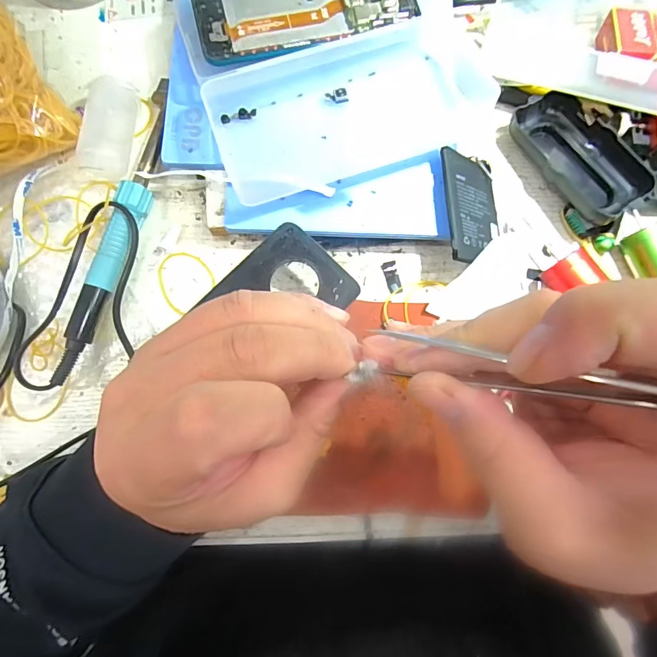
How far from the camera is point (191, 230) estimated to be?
315mm

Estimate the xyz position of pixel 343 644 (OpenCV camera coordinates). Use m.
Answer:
(0.009, 0.193, 0.244)

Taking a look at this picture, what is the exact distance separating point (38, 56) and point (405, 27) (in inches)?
11.97

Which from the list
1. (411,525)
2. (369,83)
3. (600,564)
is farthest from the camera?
(369,83)

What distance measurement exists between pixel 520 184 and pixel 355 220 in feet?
0.469

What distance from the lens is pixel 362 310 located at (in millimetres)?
299

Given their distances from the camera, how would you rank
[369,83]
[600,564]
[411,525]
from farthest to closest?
[369,83], [411,525], [600,564]

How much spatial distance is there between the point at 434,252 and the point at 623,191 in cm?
14.4

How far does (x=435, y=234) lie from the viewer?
0.289 m

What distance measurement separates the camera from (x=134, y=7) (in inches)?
13.71

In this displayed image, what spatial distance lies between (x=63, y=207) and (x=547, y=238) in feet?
1.236

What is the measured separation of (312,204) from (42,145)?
20.3 centimetres

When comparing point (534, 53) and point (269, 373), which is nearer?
point (269, 373)

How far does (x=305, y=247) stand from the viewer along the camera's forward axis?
0.278 m

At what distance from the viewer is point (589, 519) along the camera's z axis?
0.118m

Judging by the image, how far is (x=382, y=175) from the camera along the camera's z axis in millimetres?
298

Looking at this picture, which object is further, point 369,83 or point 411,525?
point 369,83

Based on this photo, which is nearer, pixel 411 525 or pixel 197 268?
pixel 411 525

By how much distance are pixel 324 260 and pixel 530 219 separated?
17.2 cm

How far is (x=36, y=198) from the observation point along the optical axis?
1.012ft

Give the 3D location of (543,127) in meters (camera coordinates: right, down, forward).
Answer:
(0.171, -0.160, 0.318)

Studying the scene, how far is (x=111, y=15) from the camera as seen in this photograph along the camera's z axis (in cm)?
34.7

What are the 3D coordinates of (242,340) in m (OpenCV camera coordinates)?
(-0.029, 0.004, 0.135)
